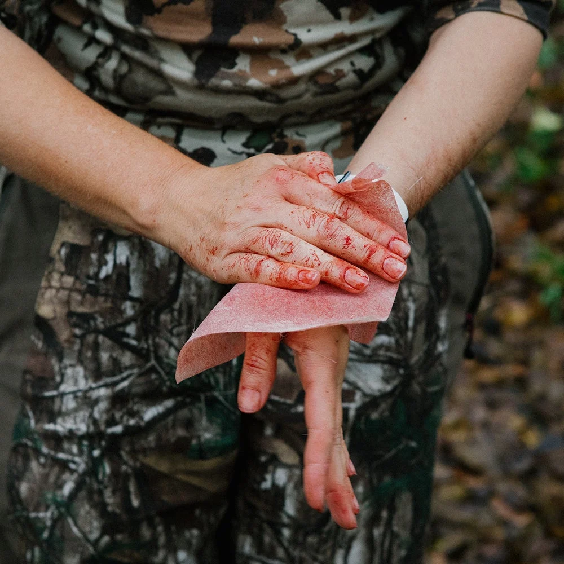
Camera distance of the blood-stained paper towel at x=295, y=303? 780 mm.
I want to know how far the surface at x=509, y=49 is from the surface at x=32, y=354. 427 mm.
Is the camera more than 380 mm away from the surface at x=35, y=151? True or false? True.
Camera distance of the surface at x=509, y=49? 881 mm.
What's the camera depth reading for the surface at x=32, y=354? 936 mm.
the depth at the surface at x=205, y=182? 822 mm.
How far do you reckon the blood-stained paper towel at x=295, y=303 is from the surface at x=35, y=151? 214 mm.
